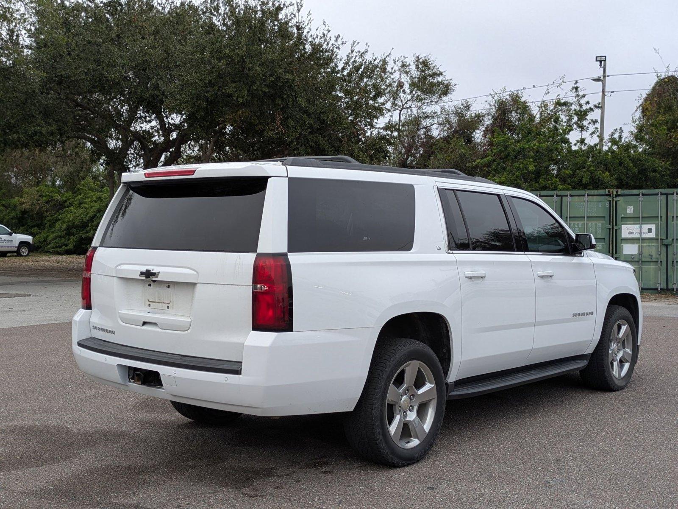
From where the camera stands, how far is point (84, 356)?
456cm

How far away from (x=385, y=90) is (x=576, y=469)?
69.8 feet

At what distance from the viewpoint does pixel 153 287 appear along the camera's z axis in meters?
4.25

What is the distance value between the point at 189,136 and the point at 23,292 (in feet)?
26.6

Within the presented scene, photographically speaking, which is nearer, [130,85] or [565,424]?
[565,424]

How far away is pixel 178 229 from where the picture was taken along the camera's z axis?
426 cm

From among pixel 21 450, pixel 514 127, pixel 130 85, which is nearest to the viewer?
pixel 21 450

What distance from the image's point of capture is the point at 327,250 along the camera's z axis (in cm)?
409

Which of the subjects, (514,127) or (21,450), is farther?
(514,127)

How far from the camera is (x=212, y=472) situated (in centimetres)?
433

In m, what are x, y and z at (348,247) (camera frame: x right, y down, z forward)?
(0.06, -0.04, 4.22)

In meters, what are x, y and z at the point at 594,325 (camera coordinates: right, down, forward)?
(2.28, 0.64, 6.24)

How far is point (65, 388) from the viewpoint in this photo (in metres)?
6.63

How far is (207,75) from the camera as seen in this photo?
18.7 metres

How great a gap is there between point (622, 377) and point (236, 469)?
13.3ft

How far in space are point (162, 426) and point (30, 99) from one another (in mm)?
16749

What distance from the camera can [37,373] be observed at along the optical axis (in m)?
7.30

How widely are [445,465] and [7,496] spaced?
2.59m

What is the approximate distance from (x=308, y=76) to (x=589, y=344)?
1599 cm

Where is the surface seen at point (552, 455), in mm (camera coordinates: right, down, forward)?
(1417, 1335, 4656)

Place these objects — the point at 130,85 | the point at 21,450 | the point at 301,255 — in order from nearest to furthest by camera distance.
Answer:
the point at 301,255
the point at 21,450
the point at 130,85

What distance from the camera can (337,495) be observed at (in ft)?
12.9
